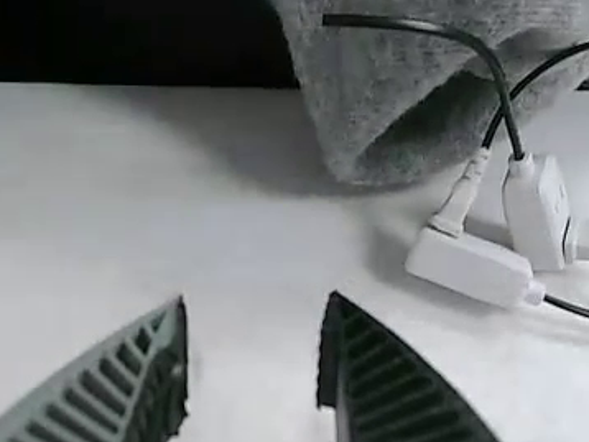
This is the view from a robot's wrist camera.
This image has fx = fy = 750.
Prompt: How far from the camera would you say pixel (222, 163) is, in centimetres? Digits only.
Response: 32.1

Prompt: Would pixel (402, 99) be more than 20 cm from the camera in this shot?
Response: Yes.

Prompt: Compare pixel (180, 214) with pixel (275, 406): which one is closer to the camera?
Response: pixel (275, 406)

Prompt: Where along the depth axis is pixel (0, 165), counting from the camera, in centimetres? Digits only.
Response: 29.4

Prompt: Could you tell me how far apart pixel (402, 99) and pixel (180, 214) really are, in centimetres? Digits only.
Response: 9.8

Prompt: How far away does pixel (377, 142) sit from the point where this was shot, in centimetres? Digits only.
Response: 31.9

